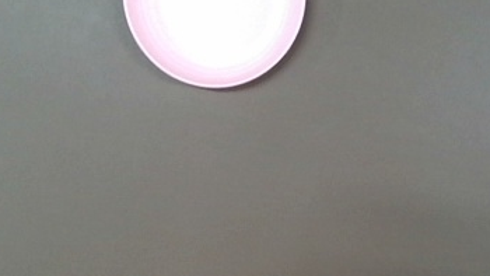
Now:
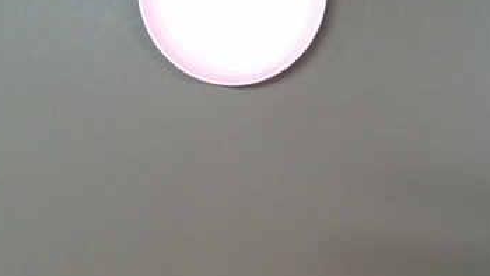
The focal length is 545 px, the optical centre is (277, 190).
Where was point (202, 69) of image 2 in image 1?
[182, 70]
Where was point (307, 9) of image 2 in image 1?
[285, 17]
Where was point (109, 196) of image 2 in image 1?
[84, 191]
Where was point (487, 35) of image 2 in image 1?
[453, 52]
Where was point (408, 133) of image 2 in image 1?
[376, 141]
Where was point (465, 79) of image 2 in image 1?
[431, 92]
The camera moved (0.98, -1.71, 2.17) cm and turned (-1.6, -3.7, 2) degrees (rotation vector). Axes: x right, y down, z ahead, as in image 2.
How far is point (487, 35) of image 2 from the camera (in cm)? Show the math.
In image 1: (453, 52)
Lens distortion: small
With the camera's turn undone = (453, 52) rotated by (1.6, 3.7, -2) degrees = (489, 25)
Shift in y = 25 - 35 = -10 px
Pixels from centre = 25 - 190 = -165 px
Depth = (focal length · move down - pixels from centre · move ahead) / shift = (545 · (-1.71) - (-165) · 2.17) / (-10) = (-931.95 - (-358.05)) / (-10) = -573.9 / (-10) = 57.4 cm
